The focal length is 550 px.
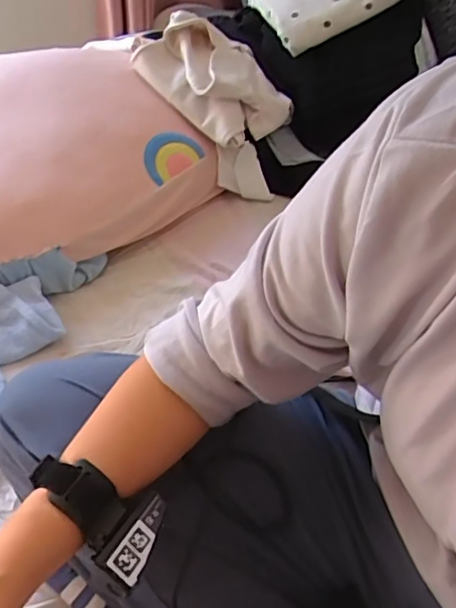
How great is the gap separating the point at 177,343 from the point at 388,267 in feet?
0.64

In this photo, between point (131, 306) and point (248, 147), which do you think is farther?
point (248, 147)

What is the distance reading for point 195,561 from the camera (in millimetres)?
431

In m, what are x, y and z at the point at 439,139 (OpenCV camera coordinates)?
(0.092, -0.072, 0.244)

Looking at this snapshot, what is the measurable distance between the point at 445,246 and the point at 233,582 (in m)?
0.33

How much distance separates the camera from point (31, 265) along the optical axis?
687 millimetres

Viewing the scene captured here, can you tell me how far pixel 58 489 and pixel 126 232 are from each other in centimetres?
45.7

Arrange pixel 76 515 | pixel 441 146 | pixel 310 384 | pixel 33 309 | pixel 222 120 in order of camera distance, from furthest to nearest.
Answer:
1. pixel 222 120
2. pixel 33 309
3. pixel 310 384
4. pixel 76 515
5. pixel 441 146

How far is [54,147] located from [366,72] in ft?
1.68

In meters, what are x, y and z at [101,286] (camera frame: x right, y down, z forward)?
(-0.174, -0.024, 0.746)

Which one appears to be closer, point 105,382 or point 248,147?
point 105,382

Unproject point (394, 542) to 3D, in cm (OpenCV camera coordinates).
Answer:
(13.1, 18.9, 44.3)

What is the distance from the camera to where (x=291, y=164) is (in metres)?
0.91

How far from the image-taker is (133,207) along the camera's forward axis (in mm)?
762

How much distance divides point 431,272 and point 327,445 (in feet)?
0.85

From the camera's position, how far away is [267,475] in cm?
46.6

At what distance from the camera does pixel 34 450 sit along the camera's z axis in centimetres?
43.3

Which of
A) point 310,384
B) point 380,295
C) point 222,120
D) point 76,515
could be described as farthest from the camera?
point 222,120

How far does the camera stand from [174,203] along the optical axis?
808 mm

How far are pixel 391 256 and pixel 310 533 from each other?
29.3 centimetres

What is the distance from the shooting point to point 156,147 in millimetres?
802

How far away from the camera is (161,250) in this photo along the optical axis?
80.2 centimetres

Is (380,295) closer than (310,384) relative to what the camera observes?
Yes
